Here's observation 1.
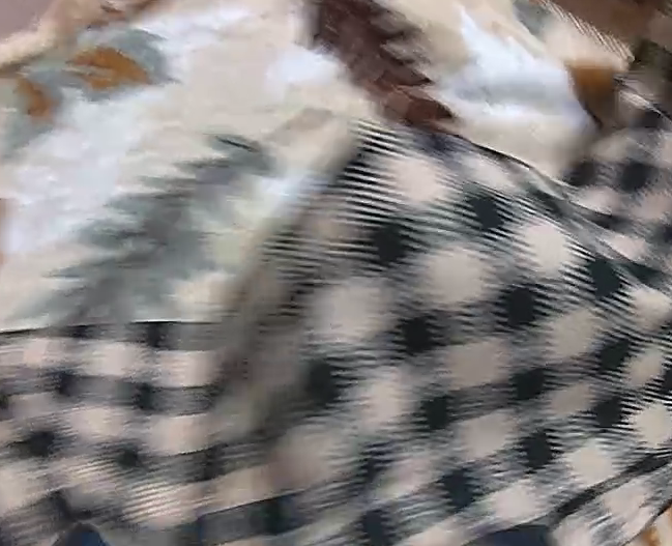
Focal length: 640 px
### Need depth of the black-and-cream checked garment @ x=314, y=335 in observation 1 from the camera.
It's roughly 15.0 cm from the lens.

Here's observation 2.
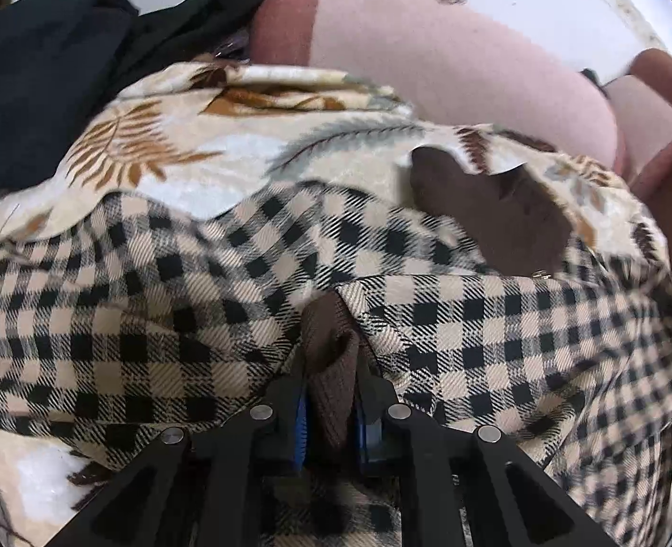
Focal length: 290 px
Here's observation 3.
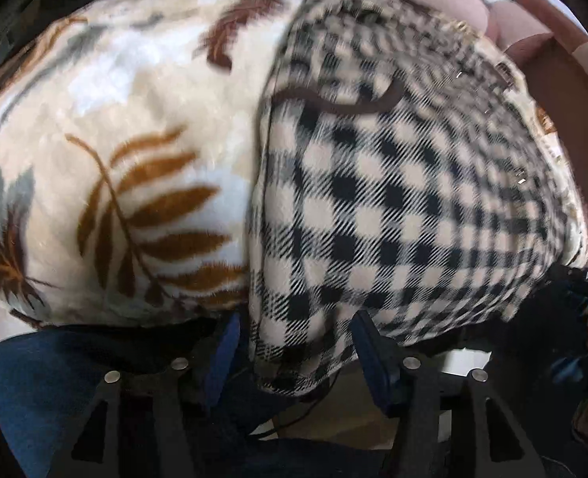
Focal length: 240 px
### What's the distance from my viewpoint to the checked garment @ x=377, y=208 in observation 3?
11.1 cm, roughly.

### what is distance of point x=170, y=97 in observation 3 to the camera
It's about 10.0 cm away.

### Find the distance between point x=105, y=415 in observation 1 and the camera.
That's 19.5 cm.

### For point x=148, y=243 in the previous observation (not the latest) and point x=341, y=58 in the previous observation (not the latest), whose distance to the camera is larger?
Point x=341, y=58 in the previous observation (not the latest).

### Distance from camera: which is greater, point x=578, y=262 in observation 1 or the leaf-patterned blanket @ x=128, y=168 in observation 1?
The leaf-patterned blanket @ x=128, y=168 in observation 1, I'd say.

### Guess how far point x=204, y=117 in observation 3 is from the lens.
Its depth is about 10.3 cm.

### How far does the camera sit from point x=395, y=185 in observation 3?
It's 11.4 cm away.

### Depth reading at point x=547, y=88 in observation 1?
Close to 30.2 cm.

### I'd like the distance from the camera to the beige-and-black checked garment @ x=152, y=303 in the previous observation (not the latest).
The beige-and-black checked garment @ x=152, y=303 in the previous observation (not the latest) sits about 11.7 cm away.

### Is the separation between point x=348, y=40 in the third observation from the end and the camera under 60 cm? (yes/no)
Yes

